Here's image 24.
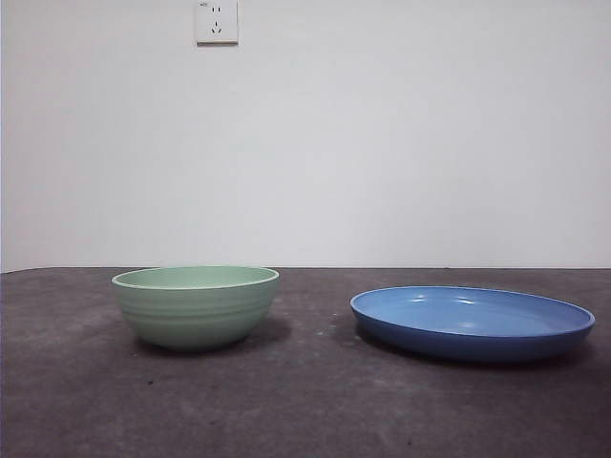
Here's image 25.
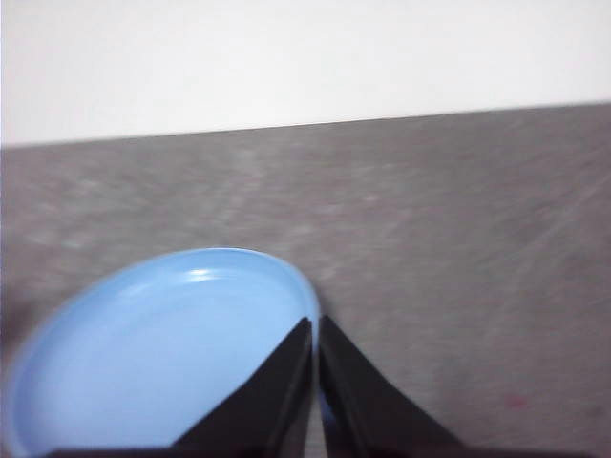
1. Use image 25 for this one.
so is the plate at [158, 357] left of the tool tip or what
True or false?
True
